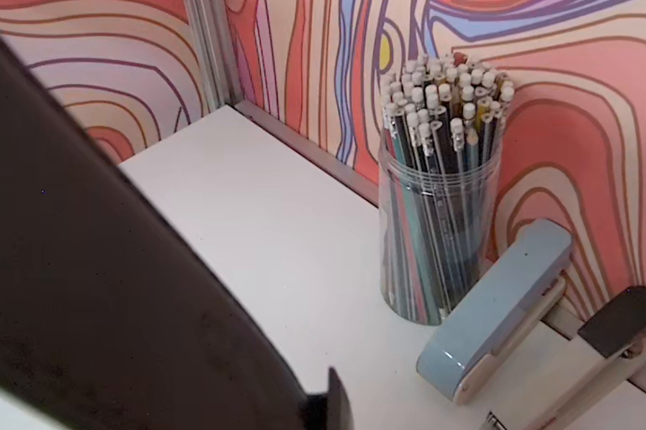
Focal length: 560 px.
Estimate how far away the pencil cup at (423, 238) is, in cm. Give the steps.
True size ≈ 7.9 cm
Edges: (381, 238), (485, 238)
Size in pixels = 485 − 381 = 104 px
Depth = focal length × true size ÷ size in pixels = 560 × 7.9 ÷ 104 = 42.5 cm
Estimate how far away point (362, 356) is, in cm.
45.3
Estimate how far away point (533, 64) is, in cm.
41.2
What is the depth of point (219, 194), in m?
0.594
